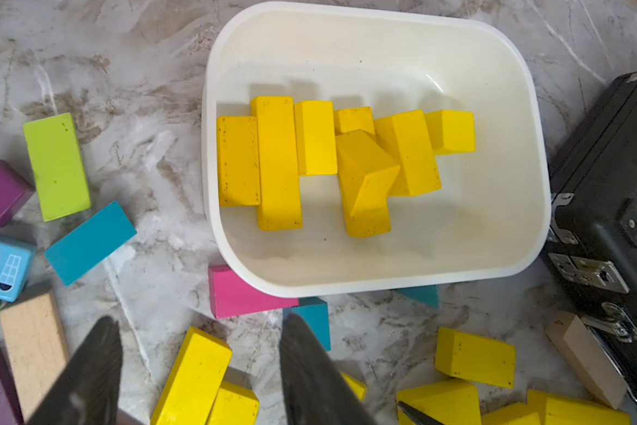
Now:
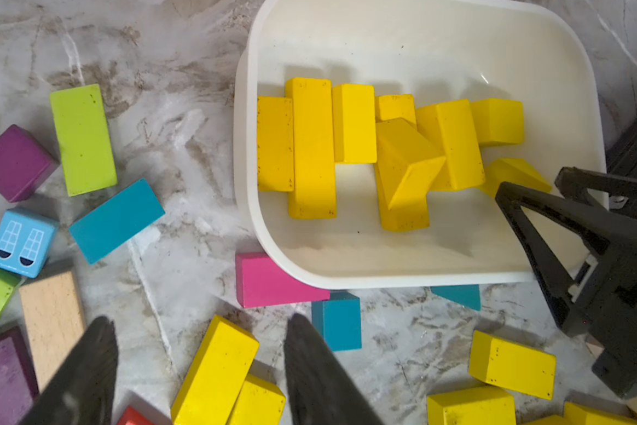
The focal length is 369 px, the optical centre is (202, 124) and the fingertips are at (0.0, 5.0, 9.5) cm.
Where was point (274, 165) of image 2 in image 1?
[241, 181]
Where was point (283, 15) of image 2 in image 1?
[242, 41]
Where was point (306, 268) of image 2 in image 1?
[268, 279]
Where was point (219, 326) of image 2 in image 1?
[193, 337]
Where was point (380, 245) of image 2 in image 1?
[345, 251]
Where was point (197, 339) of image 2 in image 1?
[174, 351]
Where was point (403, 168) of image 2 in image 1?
[360, 178]
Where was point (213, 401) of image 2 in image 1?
[189, 409]
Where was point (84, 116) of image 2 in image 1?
[57, 144]
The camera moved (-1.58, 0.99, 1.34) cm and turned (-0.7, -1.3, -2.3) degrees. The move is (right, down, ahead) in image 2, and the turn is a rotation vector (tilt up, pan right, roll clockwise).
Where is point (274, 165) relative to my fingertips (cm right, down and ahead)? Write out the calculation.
In image 1: (241, 181)
Lens distortion: small
With the camera's turn undone = (241, 181) rotated by (0.7, 1.3, 2.3) degrees = (247, 178)
Disparity in x = 247 − 274 = -27 px
Pixels from centre = 247 − 202 = 45 px
Depth = (focal length × move right − pixels from centre × move ahead) / disparity = (369 × (-1.58) − 45 × 1.34) / (-27) = (-583.02 − 60.3) / (-27) = -643.32 / (-27) = 23.8 cm
Right of the camera ≈ 4.7 cm
Down from the camera ≈ 2.5 cm
From the fingertips = (right, down, depth) − fingertips = (4.7, 2.5, 23.8) − (0.0, 5.0, 9.5) = (4.7, -2.5, 14.3) cm
Between the fingers? no
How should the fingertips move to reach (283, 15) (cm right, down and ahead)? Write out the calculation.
In image 1: (242, 41)
Lens distortion: small
With the camera's turn undone = (242, 41) rotated by (0.7, 1.3, 2.3) degrees = (254, 38)
Disparity in x = 254 − 283 = -29 px
Pixels from centre = 254 − 202 = 52 px
Depth = (focal length × move right − pixels from centre × move ahead) / disparity = (369 × (-1.58) − 52 × 1.34) / (-29) = (-583.02 − 69.68) / (-29) = -652.7 / (-29) = 22.5 cm
Right of the camera ≈ 4.9 cm
Down from the camera ≈ -6.3 cm
From the fingertips = (right, down, depth) − fingertips = (4.9, -6.3, 22.5) − (0.0, 5.0, 9.5) = (4.9, -11.3, 13.0) cm
Between the fingers? no
